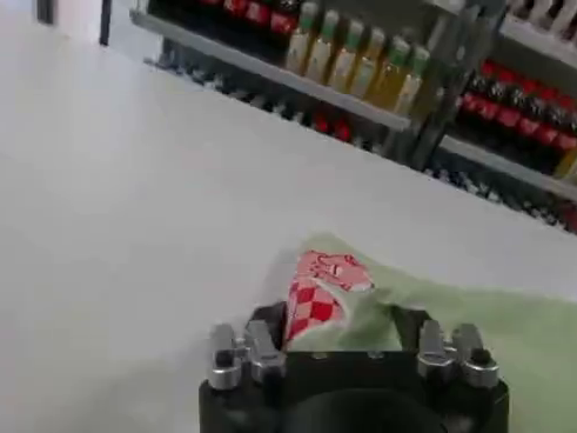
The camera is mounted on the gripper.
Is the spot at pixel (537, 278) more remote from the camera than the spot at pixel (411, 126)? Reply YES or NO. NO
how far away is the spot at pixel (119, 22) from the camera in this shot 1482 mm
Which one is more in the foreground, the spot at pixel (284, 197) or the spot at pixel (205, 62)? The spot at pixel (284, 197)
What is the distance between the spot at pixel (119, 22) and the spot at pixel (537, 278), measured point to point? 1607 mm
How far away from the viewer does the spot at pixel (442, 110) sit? 1073 mm
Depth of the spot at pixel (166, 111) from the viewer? 428 mm
